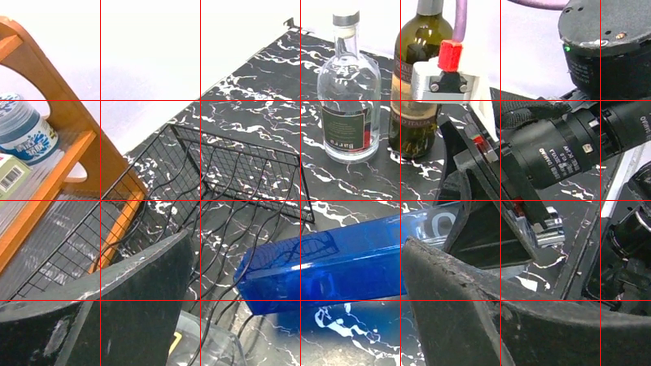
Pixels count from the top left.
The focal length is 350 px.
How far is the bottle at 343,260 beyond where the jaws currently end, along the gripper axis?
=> 9 cm
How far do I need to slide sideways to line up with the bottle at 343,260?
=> Right: 4 cm
